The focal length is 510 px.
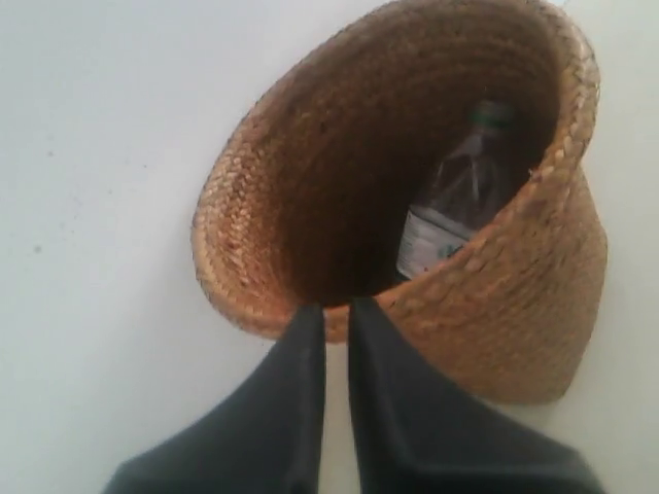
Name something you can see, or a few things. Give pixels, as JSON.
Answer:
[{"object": "plastic water bottle", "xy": [457, 202]}]

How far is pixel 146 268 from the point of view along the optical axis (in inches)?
15.37

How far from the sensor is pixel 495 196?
14.62 inches

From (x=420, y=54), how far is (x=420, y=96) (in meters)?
0.04

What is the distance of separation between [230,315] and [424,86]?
0.25 metres

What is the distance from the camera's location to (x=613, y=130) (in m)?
0.49

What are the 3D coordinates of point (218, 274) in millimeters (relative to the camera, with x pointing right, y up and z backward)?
(-65, -30, -305)

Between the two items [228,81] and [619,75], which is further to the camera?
[619,75]

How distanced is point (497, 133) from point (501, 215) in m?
0.19

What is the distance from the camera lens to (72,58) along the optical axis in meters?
0.31

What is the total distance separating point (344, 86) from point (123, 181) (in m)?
0.19

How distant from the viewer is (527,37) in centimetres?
30.4

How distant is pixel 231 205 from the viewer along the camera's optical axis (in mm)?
369

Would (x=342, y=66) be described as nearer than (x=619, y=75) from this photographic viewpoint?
Yes

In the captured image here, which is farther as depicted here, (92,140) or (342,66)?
(342,66)

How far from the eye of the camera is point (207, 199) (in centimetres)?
35.8

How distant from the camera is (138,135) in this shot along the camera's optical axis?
35.1cm

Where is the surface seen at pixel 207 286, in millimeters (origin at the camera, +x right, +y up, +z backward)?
(-70, -36, -295)
